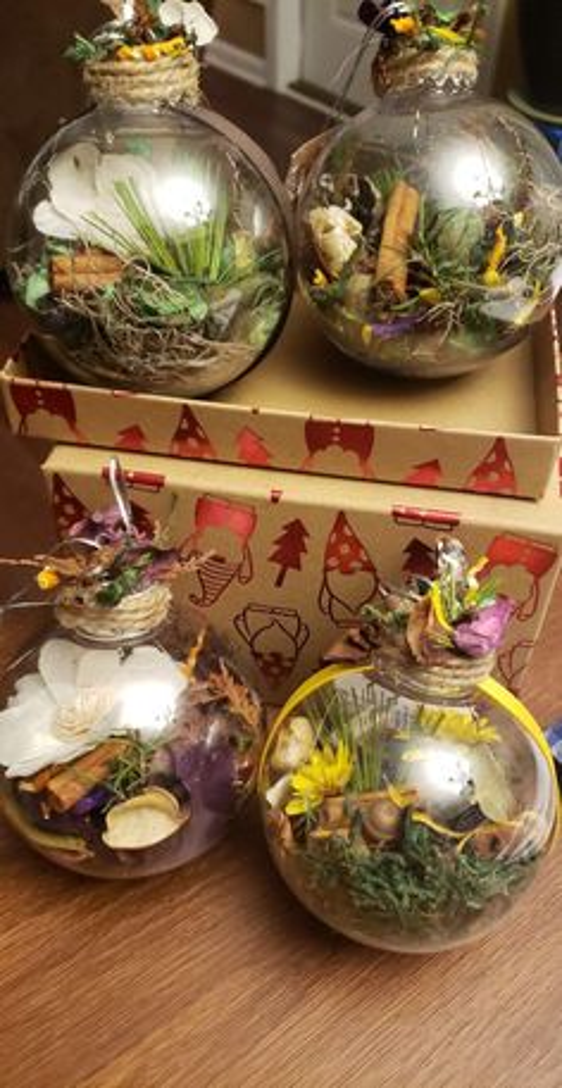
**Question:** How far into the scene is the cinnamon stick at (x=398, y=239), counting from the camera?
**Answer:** 46.5 cm

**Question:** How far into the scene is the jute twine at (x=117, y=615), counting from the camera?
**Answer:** 44.4 cm

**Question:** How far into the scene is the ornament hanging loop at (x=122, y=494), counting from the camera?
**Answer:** 46.6 cm

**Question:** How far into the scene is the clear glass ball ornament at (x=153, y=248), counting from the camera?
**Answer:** 46.4 cm

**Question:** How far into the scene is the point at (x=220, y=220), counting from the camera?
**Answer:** 47.3 cm

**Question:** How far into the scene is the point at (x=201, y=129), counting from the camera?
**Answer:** 48.4 cm

